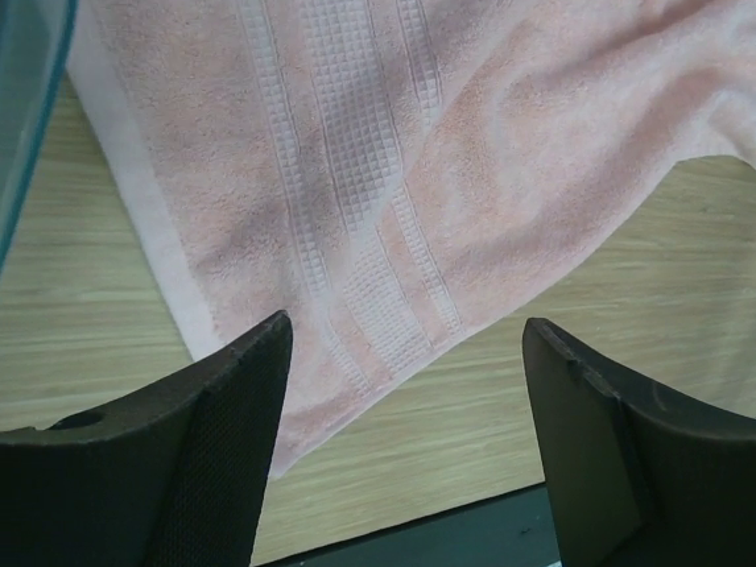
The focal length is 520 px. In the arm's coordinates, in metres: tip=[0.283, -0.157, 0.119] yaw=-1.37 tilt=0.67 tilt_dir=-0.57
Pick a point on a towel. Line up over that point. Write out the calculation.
Towel: pixel (374, 139)
Going straight down, the gripper lands at: (298, 214)
Gap right in the picture ~ 0.038 m
Gap up in the picture ~ 0.031 m
Picture right, in the arm's axes = (cos(yaw), sin(yaw)) = (cos(-1.37), sin(-1.37)) = (0.199, -0.980)
Picture up, in the arm's axes = (-sin(yaw), cos(yaw)) = (0.980, 0.199)
Move = gap right * picture right + gap up * picture up = 0.038 * (0.199, -0.980) + 0.031 * (0.980, 0.199) = (0.038, -0.031) m
Goal = tip + move = (0.283, -0.157) + (0.038, -0.031) = (0.321, -0.188) m
Length of the move = sqrt(0.038**2 + (-0.031)**2) = 0.049 m
Already lined up (within 0.02 m)? 0.049 >= 0.02, so no
